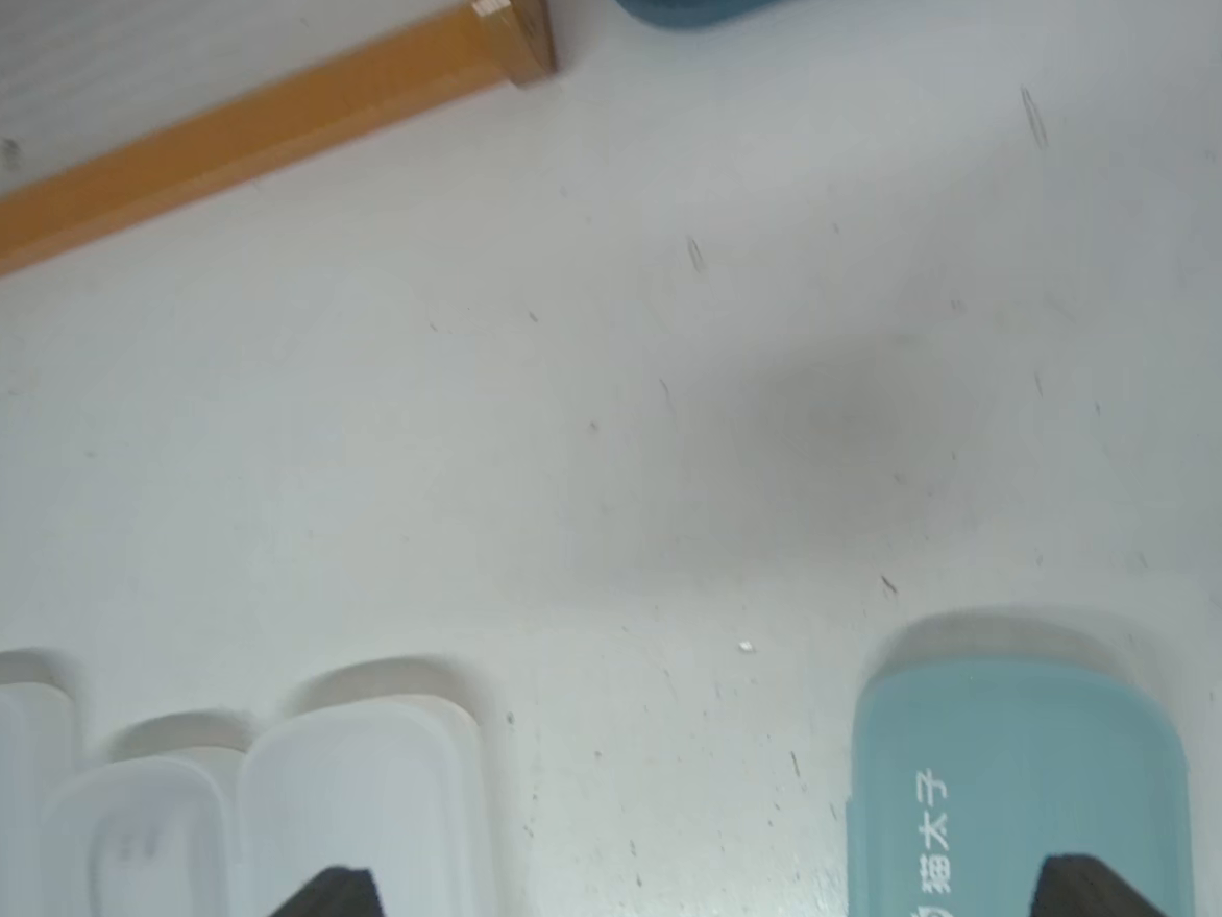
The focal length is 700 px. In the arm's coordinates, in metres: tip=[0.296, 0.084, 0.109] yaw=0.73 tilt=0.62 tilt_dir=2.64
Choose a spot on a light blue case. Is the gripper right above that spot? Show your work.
Light blue case: at (1016, 761)
Spot straight below the gripper: (741, 722)
Gap right in the image ≈ 0.069 m
Gap up in the image ≈ -0.004 m
Image right, in the arm's axes = (cos(yaw), sin(yaw)) = (cos(0.73), sin(0.73)) = (0.745, 0.667)
Image up, in the arm's axes = (-sin(yaw), cos(yaw)) = (-0.667, 0.745)
Move = gap right · image right + gap up · image up = 0.069 · (0.745, 0.667) + (-0.004) · (-0.667, 0.745) = (0.054, 0.043) m
New position = tip + move = (0.296, 0.084) + (0.054, 0.043) = (0.350, 0.127) m
Length of the move = √(0.054² + 0.043²) = 0.069 m
Lined up (within 0.02 m)? 0.069 ≥ 0.02, so no
